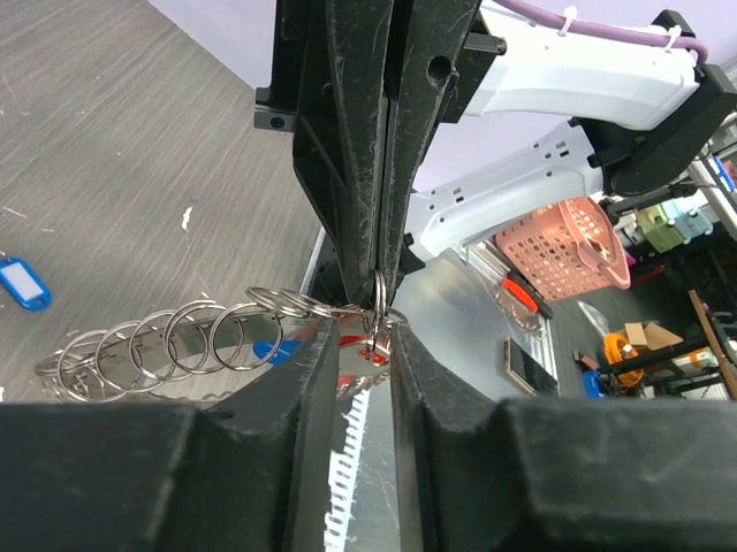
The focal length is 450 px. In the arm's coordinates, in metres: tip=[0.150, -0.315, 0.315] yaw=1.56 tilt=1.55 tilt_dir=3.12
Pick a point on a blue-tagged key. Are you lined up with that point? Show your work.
Blue-tagged key: pixel (24, 284)
Spot straight below the gripper: (108, 491)
Gap right in the picture ~ -0.112 m
Gap up in the picture ~ 0.133 m
Picture right, in the arm's axes = (cos(yaw), sin(yaw)) = (cos(1.56), sin(1.56)) = (0.011, 1.000)
Picture up, in the arm's axes = (-sin(yaw), cos(yaw)) = (-1.000, 0.011)
Move = gap right * picture right + gap up * picture up = -0.112 * (0.011, 1.000) + 0.133 * (-1.000, 0.011) = (-0.134, -0.111) m
New position = tip + move = (0.150, -0.315) + (-0.134, -0.111) = (0.016, -0.426) m
Distance to move = sqrt((-0.134)**2 + (-0.111)**2) = 0.174 m
Lined up (within 0.02 m)? 0.174 >= 0.02, so no
